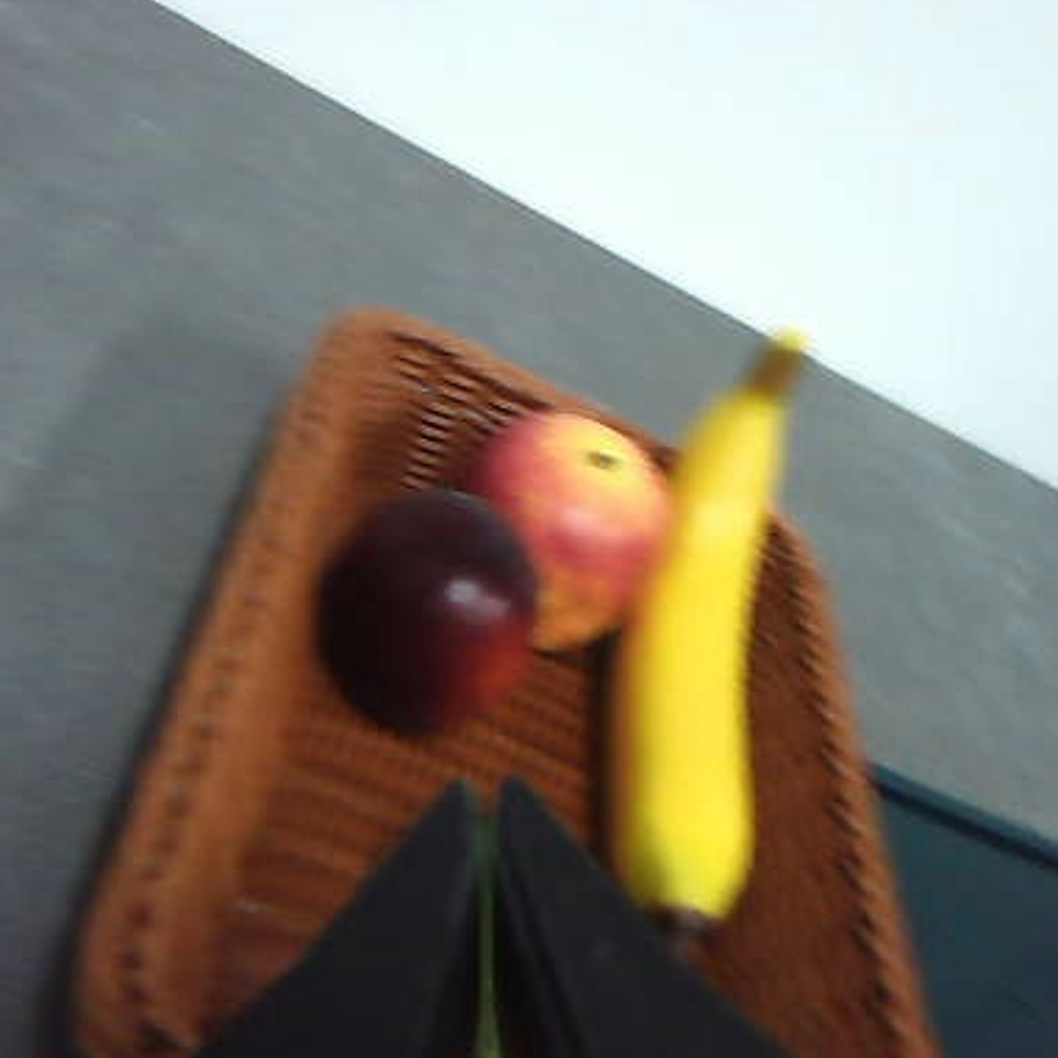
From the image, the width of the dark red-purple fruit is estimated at 0.06 metres.
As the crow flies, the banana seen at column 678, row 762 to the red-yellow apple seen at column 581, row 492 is 0.08 metres.
